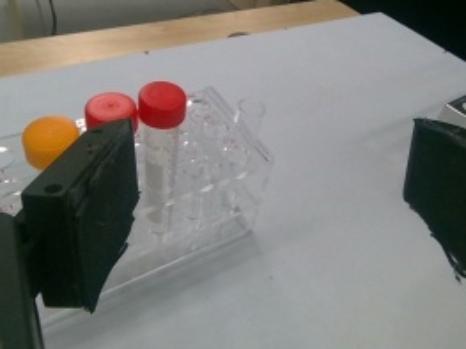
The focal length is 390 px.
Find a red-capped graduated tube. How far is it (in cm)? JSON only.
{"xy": [162, 98], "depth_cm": 16.5}
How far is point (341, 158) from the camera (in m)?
0.344
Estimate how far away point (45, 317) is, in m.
0.211
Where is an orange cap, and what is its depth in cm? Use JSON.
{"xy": [50, 131], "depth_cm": 14.9}
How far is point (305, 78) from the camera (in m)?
0.435
